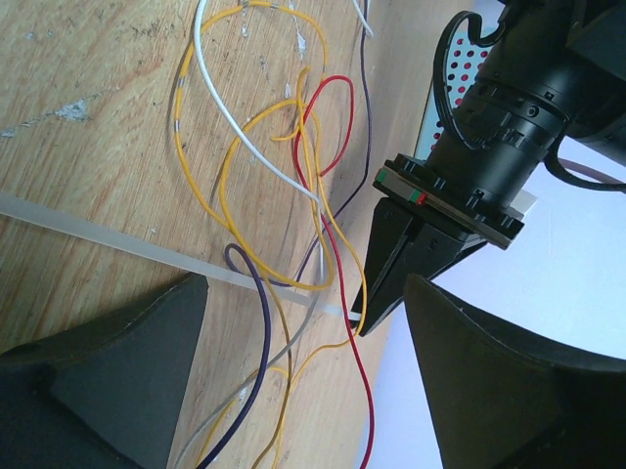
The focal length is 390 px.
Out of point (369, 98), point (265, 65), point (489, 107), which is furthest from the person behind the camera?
point (369, 98)

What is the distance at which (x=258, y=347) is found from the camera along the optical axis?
8.71 inches

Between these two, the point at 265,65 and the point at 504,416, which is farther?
the point at 265,65

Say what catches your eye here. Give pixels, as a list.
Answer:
- translucent plastic zip tie [117, 238]

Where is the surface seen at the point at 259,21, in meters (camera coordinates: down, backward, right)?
(-0.088, -0.155, -0.023)

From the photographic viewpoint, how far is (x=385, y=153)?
36.6 centimetres

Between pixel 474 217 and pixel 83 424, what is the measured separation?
0.599 feet

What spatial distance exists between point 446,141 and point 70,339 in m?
0.211

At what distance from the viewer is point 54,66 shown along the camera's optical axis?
0.091m

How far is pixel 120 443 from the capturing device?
85 millimetres

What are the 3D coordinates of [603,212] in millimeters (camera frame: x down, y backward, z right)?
(-37, -569, 432)

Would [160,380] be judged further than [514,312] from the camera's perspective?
No

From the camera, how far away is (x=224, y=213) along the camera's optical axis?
16.1cm

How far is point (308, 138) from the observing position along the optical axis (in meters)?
0.217

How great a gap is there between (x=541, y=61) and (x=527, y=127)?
33mm

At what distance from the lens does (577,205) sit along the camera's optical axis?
58.3 centimetres

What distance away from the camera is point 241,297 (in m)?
0.191

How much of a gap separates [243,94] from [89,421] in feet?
0.417
